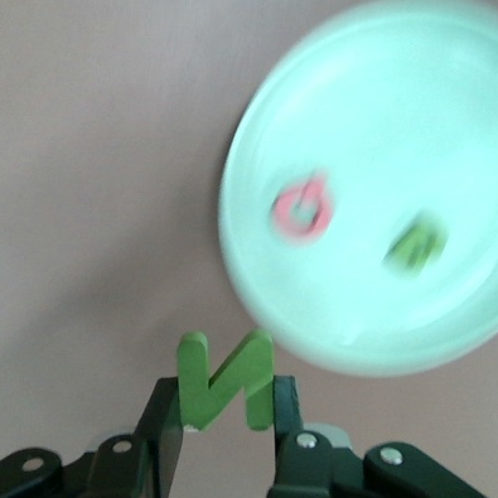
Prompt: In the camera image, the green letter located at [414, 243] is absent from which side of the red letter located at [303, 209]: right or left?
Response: left

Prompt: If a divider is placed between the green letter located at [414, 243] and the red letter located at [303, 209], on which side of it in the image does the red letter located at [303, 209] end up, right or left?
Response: left

